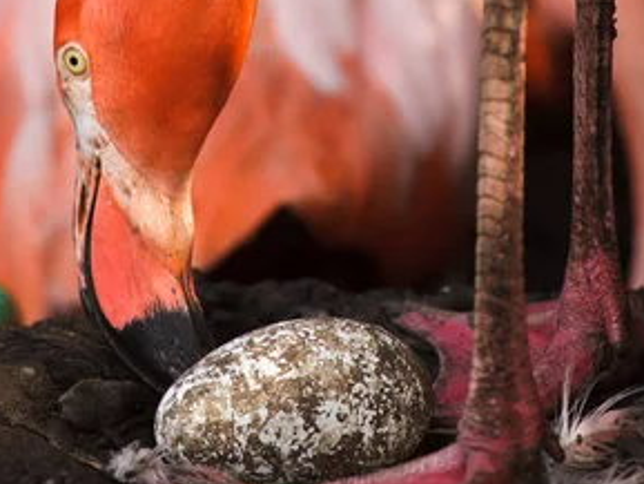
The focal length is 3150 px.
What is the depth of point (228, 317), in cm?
115.4
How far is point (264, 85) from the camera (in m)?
1.446
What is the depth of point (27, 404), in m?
1.053
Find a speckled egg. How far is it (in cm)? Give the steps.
Pixel: (299, 404)
Edges: (157, 422), (428, 389)
Size in the image = √((428 - 157)² + (422 - 389)²) = 273 px
Physical size ≈ 8.8 cm
Distance from the camera = focal length · physical size / size in the image = 3150 · 8.8 / 273 = 101.5 cm
